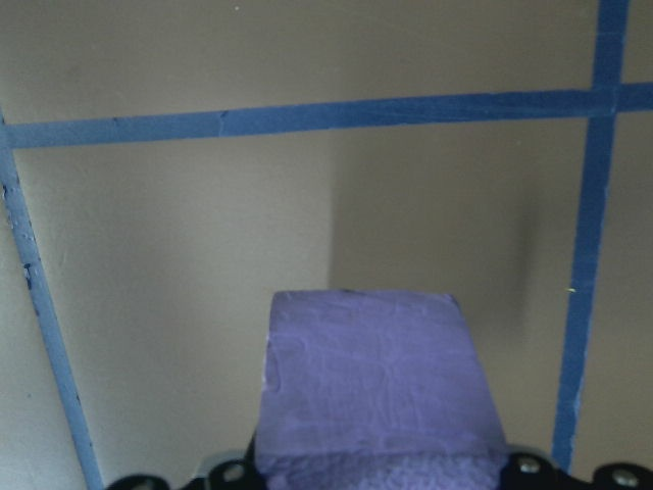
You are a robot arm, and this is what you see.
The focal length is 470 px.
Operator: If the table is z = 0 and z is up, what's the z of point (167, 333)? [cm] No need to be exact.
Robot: 0
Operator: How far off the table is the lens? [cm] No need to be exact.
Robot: 18
